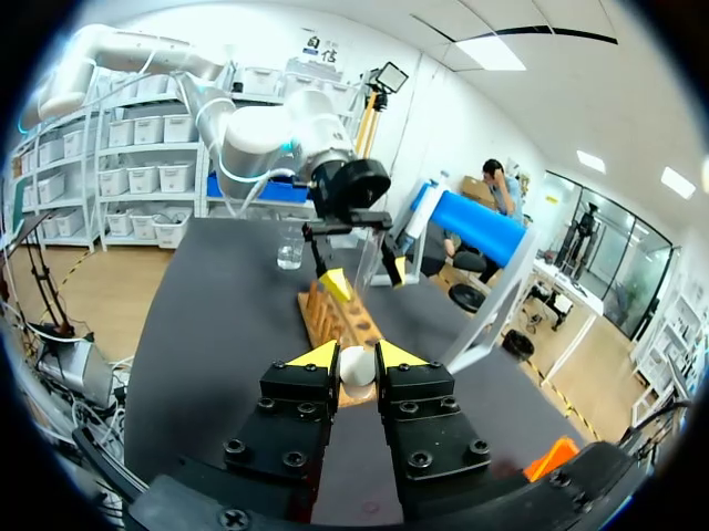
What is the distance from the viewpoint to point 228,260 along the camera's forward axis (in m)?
0.501

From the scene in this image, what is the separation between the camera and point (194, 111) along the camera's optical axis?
362 millimetres

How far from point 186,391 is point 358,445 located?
0.765ft

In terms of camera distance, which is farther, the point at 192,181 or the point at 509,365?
the point at 192,181

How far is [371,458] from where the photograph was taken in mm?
205

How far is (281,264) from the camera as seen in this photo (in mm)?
535

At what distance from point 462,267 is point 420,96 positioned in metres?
2.196

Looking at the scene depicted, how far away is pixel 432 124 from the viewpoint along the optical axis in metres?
2.578

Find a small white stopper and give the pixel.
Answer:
[355, 365]

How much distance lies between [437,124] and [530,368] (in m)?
2.971

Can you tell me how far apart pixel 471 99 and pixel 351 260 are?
11.406ft

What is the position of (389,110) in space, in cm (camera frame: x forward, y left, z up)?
(228.3, -34.7, 171.0)

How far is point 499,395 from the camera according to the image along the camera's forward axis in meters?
0.315

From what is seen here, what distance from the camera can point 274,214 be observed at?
6.990 ft

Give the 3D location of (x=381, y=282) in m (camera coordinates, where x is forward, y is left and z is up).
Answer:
(0.577, -0.056, -0.059)

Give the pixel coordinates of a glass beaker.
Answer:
[289, 249]

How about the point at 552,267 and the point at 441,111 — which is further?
the point at 441,111

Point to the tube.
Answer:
(370,260)

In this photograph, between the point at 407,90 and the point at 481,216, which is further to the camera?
the point at 407,90

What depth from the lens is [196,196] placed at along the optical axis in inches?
59.10

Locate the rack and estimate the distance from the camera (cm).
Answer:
(340, 314), 32.7 cm
